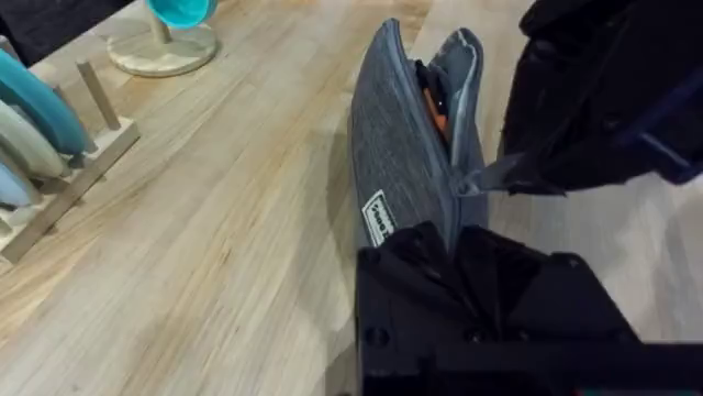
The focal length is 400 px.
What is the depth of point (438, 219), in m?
0.187
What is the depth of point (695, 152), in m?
0.115
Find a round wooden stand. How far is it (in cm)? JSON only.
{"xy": [159, 53], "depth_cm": 38.0}
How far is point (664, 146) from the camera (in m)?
0.115
